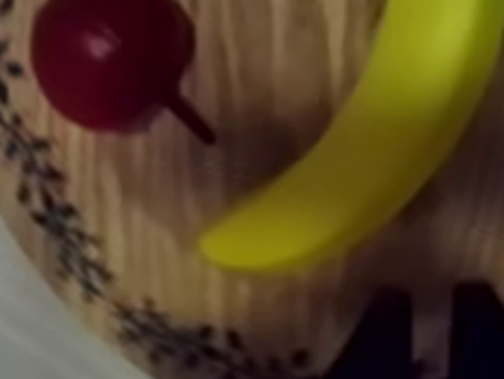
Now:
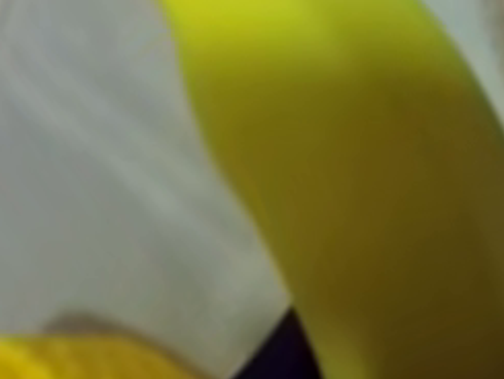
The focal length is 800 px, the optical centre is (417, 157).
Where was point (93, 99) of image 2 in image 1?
out of view
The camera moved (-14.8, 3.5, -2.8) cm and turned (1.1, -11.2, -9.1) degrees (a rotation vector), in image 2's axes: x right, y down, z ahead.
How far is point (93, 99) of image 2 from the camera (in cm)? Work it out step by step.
Match in image 1: out of view, so can't triangulate
Depth: about 41.7 cm
